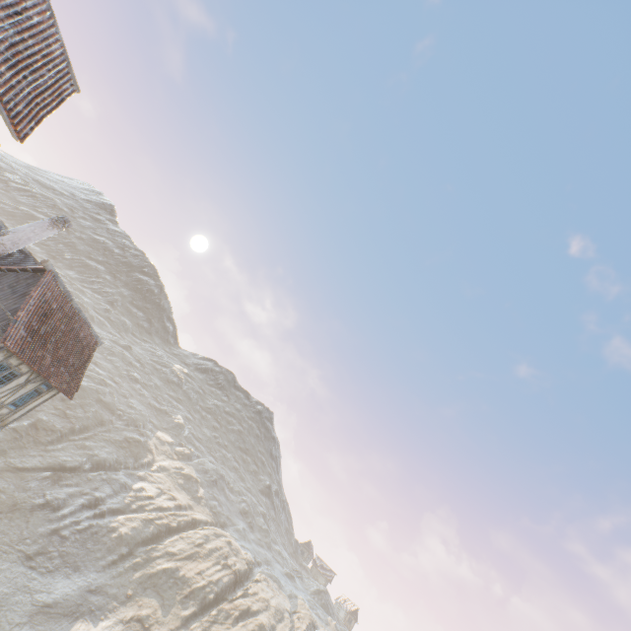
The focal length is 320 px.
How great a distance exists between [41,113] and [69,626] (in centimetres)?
3367

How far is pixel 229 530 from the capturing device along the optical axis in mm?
51031

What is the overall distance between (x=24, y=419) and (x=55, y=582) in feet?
57.8

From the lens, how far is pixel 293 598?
157 feet

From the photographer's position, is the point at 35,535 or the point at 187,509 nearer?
the point at 35,535

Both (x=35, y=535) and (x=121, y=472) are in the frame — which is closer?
(x=35, y=535)

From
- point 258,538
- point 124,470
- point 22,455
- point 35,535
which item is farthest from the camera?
point 258,538

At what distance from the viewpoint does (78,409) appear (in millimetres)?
43312

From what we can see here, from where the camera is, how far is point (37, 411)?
3700 centimetres

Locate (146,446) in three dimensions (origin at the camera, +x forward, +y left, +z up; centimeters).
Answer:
(5025, 2693, -2081)

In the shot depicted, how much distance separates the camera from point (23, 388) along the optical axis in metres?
15.4

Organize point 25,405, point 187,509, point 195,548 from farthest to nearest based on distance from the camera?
point 187,509 > point 195,548 > point 25,405

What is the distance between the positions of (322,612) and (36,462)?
51.8m

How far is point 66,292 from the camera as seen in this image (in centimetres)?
1590

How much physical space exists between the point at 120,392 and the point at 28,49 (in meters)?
59.3

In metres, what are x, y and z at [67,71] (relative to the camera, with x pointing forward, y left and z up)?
(11.25, 8.84, 8.70)

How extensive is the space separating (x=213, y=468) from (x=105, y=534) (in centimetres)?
3435

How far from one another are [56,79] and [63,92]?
1.39 ft

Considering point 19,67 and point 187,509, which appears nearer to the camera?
point 19,67

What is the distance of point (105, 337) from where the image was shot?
239 feet

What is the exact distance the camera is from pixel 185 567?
115ft

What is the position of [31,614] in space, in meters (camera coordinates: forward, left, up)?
(22.09, 19.92, -20.95)

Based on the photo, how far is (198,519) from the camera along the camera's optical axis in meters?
45.4
